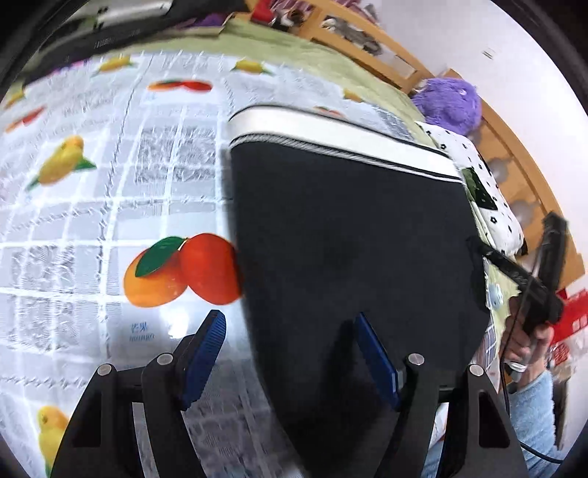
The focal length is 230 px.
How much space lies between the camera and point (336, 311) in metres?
0.132

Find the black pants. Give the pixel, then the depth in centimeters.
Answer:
[353, 250], 15.2 centimeters

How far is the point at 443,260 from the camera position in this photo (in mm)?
185

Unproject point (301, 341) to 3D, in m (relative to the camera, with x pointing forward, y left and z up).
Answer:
(0.120, -0.006, -0.047)

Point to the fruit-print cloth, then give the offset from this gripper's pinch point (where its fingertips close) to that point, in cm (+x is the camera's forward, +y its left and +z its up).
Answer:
[110,191], offset (-0.3, 13.7, 8.4)

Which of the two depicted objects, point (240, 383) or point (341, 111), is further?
point (341, 111)

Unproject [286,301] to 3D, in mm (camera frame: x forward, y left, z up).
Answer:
(126, 2, -26)

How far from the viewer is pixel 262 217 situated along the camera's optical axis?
13.9 cm

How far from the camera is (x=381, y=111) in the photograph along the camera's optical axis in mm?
457

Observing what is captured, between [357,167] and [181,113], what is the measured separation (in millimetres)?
189

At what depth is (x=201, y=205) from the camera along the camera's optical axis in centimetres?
15.8

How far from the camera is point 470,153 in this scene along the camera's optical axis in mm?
706

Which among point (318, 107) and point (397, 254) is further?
point (318, 107)

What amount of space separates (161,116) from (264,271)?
0.656 ft

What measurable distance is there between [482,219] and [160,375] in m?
0.864

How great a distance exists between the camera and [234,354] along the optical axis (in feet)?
0.416

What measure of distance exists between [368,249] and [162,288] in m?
0.142

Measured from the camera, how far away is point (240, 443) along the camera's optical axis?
10.1 centimetres
